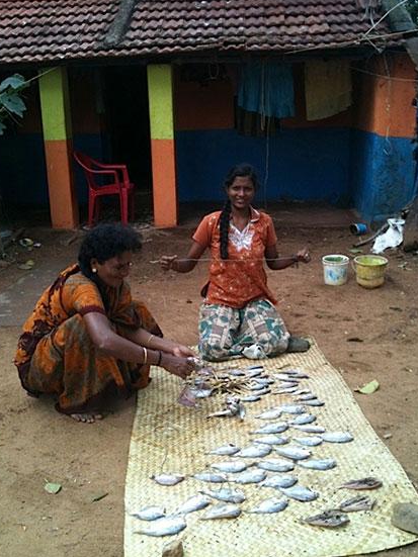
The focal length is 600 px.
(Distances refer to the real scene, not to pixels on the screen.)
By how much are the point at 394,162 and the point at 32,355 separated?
20.5 feet

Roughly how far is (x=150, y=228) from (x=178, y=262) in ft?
15.5

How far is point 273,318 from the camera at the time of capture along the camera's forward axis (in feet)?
15.2

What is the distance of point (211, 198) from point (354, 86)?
309 cm

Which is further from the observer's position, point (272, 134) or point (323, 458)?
point (272, 134)

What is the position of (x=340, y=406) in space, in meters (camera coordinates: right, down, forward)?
(0.83, 0.81, 3.81)

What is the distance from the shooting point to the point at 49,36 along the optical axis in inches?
349

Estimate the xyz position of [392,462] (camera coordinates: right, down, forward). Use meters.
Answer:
(0.97, 0.97, 3.18)

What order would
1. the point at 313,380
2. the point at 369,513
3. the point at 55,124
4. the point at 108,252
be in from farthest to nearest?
the point at 55,124
the point at 313,380
the point at 108,252
the point at 369,513

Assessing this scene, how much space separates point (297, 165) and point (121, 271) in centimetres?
760

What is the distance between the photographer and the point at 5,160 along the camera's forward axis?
429 inches

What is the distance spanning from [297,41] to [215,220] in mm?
4753

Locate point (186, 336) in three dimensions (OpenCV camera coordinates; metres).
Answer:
(-0.19, 0.50, 5.25)

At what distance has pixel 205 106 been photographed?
34.5 ft

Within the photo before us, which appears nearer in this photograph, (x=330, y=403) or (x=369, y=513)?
(x=369, y=513)

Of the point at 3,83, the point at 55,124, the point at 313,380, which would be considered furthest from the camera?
the point at 55,124

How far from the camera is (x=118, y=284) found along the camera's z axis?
146 inches

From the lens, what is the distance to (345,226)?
9023 millimetres

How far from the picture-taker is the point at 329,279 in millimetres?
6422

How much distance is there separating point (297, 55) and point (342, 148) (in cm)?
242

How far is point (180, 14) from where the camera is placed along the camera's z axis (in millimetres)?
9004

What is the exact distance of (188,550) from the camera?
8.64 feet
